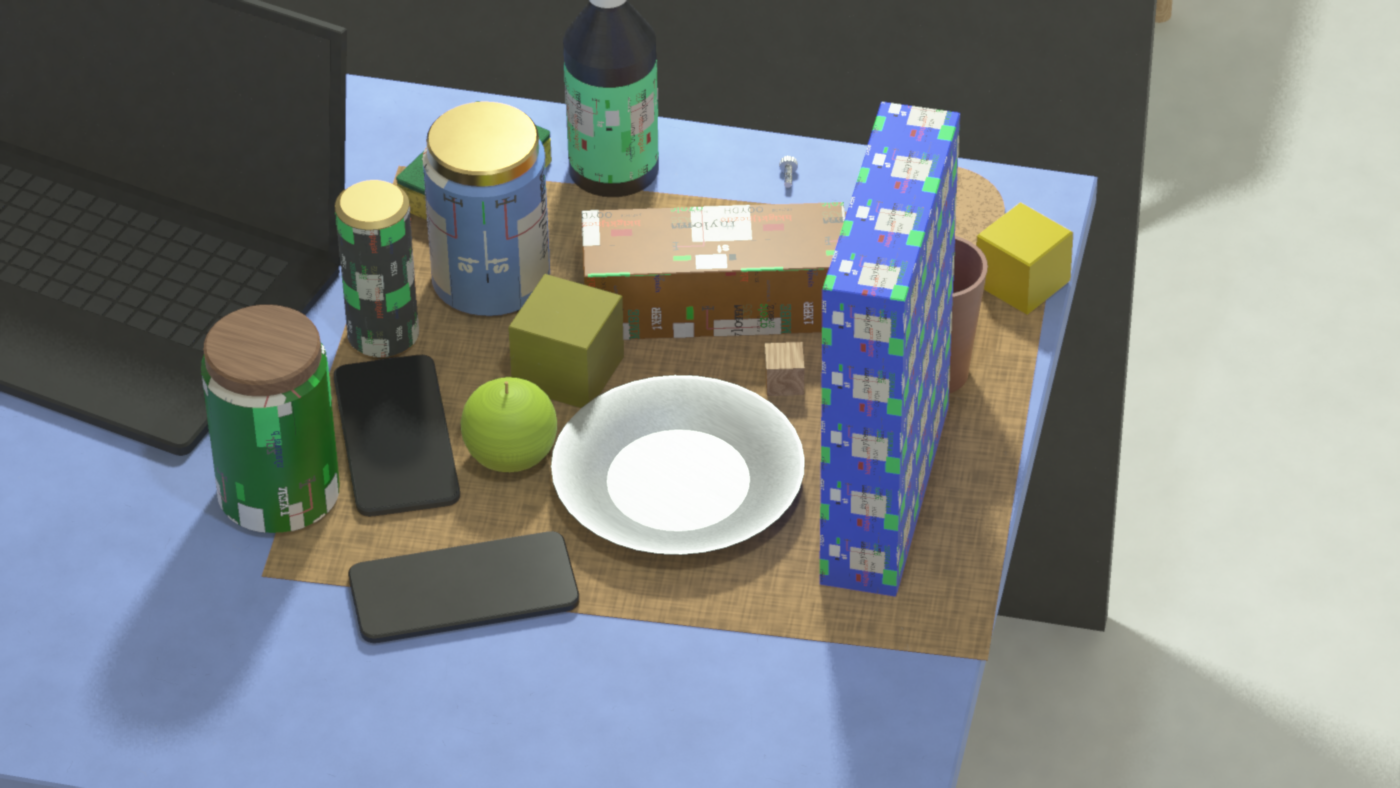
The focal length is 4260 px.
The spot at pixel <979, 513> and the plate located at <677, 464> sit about 0.22 meters from each other.
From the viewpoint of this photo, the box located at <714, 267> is 3.10 meters away.
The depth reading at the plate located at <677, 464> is 3.04 meters.
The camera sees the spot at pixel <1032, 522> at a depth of 3.88 meters.
